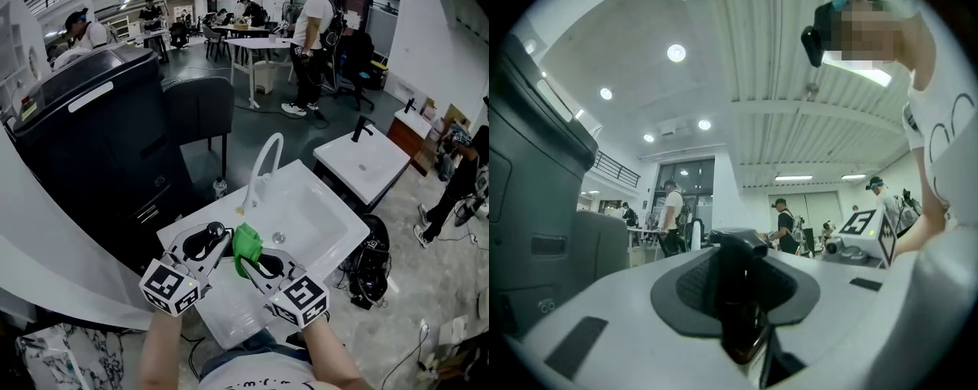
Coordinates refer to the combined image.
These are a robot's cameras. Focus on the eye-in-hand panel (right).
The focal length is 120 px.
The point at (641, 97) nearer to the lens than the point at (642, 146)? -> Yes.
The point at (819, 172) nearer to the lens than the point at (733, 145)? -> No.
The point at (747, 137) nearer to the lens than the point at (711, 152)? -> Yes.
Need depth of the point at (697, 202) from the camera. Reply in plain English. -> The depth is 521 cm.
